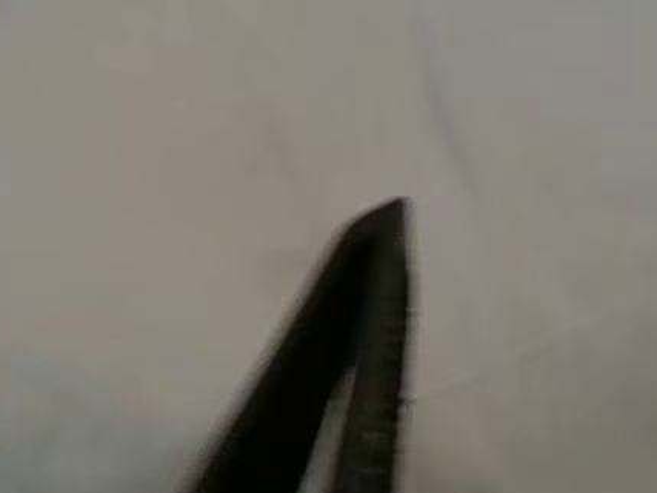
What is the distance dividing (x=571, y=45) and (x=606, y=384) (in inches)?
5.20

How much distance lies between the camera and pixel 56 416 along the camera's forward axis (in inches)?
8.53

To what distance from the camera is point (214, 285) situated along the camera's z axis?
9.60 inches

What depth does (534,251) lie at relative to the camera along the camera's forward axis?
30.1cm

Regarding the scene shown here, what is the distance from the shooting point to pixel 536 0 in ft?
1.208

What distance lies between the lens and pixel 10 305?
9.05 inches

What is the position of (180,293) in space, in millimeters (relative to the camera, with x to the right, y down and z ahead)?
(-33, 11, 239)

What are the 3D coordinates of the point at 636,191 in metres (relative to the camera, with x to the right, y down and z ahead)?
(0.095, -0.017, 0.302)

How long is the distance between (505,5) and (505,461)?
18.0 cm

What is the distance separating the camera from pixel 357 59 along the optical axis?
38.3 cm

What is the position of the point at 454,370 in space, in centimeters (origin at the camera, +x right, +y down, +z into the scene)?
(3.7, 3.6, 29.1)

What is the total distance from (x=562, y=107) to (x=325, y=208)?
0.086 m

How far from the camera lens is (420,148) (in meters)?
0.342

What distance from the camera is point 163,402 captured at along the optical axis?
219 millimetres

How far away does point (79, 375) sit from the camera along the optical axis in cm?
22.1

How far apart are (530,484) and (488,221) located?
8.5 cm

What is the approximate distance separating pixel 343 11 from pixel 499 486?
0.209 m

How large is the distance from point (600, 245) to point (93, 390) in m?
0.153
